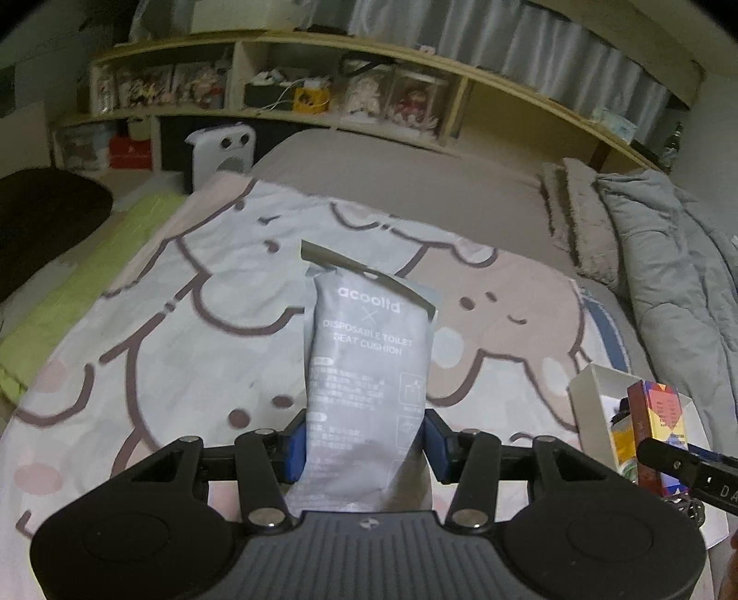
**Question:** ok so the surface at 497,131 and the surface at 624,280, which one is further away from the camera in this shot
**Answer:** The surface at 497,131

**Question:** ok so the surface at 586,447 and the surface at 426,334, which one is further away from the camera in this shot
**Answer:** The surface at 586,447

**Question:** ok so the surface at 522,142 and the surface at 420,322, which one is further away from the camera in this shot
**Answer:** The surface at 522,142

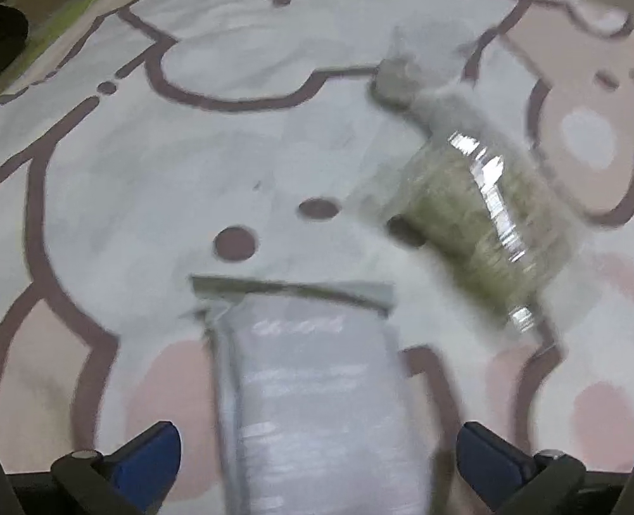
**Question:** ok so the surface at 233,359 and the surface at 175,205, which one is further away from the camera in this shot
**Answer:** The surface at 175,205

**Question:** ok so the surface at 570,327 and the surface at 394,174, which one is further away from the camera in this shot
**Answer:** The surface at 394,174

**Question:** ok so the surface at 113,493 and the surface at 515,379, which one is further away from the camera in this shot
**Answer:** The surface at 515,379

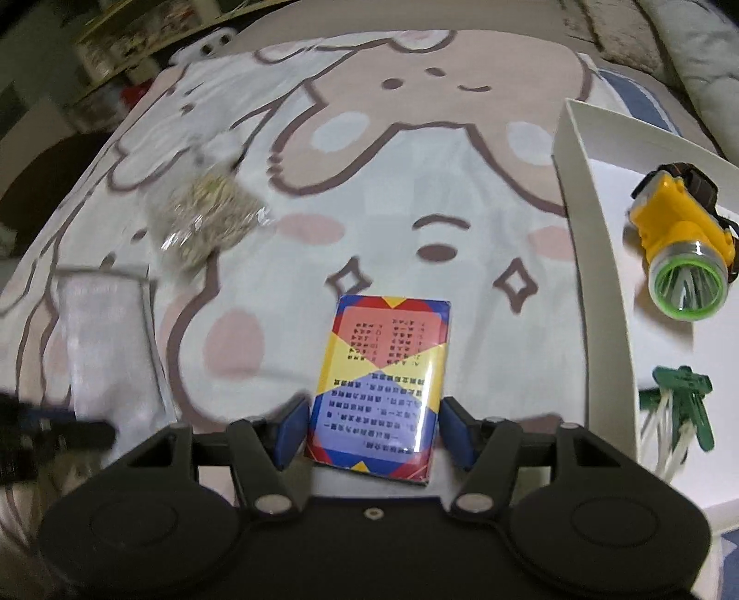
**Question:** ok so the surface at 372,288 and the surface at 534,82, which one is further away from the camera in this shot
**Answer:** The surface at 534,82

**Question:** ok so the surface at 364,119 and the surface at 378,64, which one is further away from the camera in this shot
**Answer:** The surface at 378,64

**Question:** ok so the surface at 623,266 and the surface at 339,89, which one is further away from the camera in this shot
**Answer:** The surface at 339,89

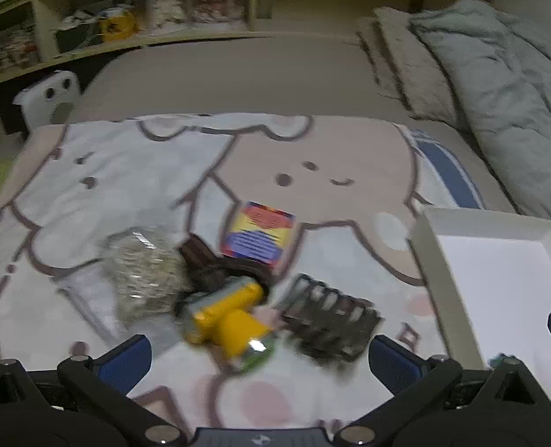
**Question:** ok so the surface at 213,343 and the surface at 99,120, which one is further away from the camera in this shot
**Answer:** The surface at 99,120

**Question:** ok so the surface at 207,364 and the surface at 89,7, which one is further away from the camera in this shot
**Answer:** The surface at 89,7

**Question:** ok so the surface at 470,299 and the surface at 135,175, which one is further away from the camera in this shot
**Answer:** The surface at 135,175

